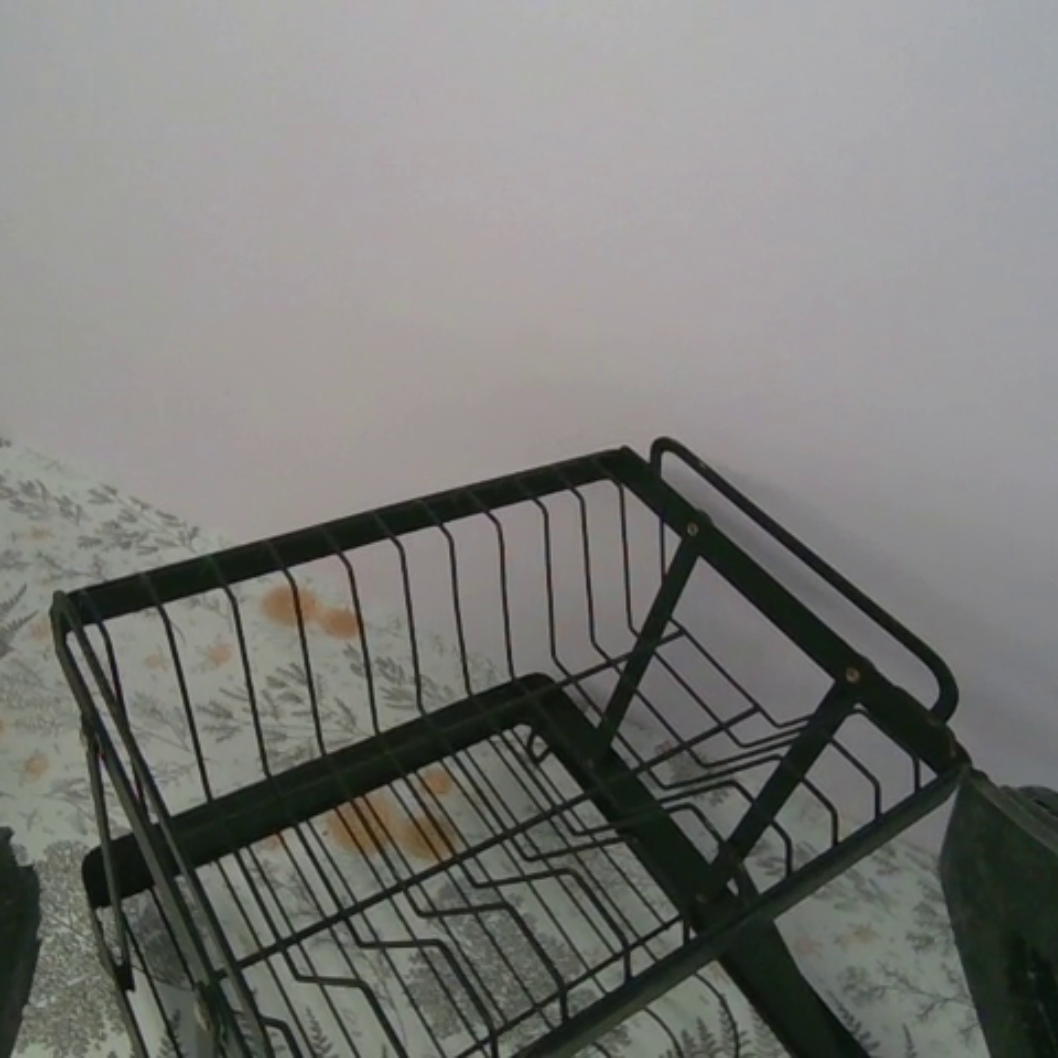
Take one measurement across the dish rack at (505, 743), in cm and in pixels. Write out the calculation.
Real size ~ 29.9 cm
Opposite edges: (87, 747), (957, 747)
Apparent size = 957 - 87 = 870 px
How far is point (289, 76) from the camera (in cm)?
48.6
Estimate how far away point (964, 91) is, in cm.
37.6
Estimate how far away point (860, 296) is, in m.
0.435
